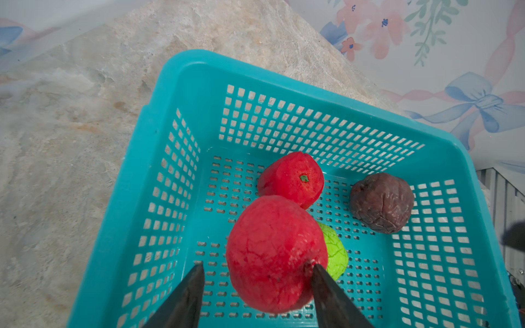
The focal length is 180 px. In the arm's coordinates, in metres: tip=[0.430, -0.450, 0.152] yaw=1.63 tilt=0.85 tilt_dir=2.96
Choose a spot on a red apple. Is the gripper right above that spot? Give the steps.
Red apple: pixel (276, 252)
Where the gripper would land: (259, 270)
Gap right in the picture: about 0.006 m
Gap up in the picture: about 0.009 m
Picture right, in the arm's axes = (cos(yaw), sin(yaw)) = (cos(1.63), sin(1.63)) = (-0.059, 0.998)
Picture up, in the arm's axes = (-sin(yaw), cos(yaw)) = (-0.998, -0.059)
Move = gap right * picture right + gap up * picture up = 0.006 * (-0.059, 0.998) + 0.009 * (-0.998, -0.059) = (-0.009, 0.005) m
Target = tip + move = (0.430, -0.450) + (-0.009, 0.005) = (0.421, -0.445) m
Distance to move = sqrt((-0.009)^2 + 0.005^2) = 0.010 m
Lined up (within 0.02 m)? 0.010 < 0.02, so yes
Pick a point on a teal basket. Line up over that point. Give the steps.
Teal basket: pixel (254, 70)
Where the gripper would land: (259, 270)
Gap right in the picture: about 0.003 m
Gap up in the picture: about 0.146 m
Picture right, in the arm's axes = (cos(yaw), sin(yaw)) = (cos(1.63), sin(1.63)) = (-0.059, 0.998)
Picture up, in the arm's axes = (-sin(yaw), cos(yaw)) = (-0.998, -0.059)
Move = gap right * picture right + gap up * picture up = 0.003 * (-0.059, 0.998) + 0.146 * (-0.998, -0.059) = (-0.146, -0.006) m
Target = tip + move = (0.430, -0.450) + (-0.146, -0.006) = (0.284, -0.456) m
Distance to move = sqrt((-0.146)^2 + (-0.006)^2) = 0.146 m
Already lined up (within 0.02 m)? 0.146 >= 0.02, so no
